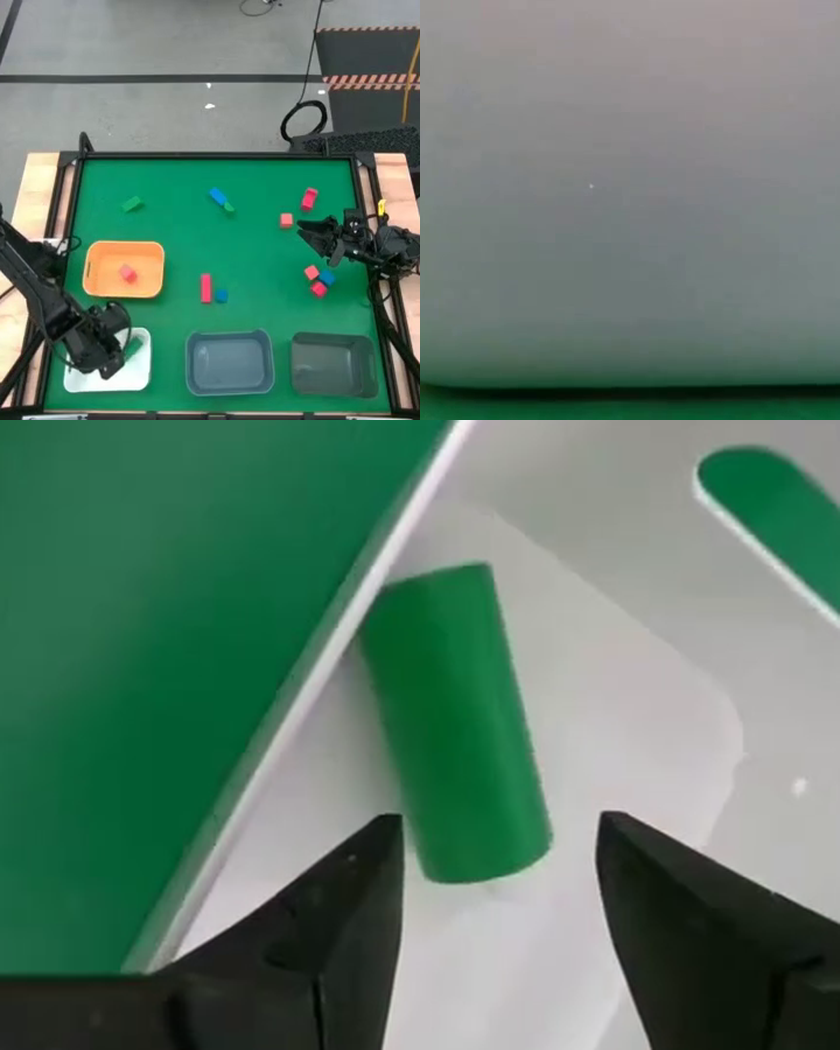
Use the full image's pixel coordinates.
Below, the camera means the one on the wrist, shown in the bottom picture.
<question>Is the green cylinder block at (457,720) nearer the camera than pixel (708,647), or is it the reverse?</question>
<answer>Out of the green cylinder block at (457,720) and pixel (708,647), closest to the camera is the green cylinder block at (457,720).</answer>
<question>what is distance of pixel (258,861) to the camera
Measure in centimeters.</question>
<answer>The range from the camera to pixel (258,861) is 15.0cm.</answer>
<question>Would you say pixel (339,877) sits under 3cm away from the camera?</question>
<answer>no</answer>
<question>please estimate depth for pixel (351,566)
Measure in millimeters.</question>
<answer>In camera coordinates, pixel (351,566) has a depth of 149mm.</answer>
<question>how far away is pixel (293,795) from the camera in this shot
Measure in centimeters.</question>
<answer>From the lens, pixel (293,795) is about 15.0cm away.</answer>
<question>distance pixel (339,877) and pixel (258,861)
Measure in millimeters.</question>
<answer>The segment joining pixel (339,877) and pixel (258,861) has a length of 78mm.</answer>
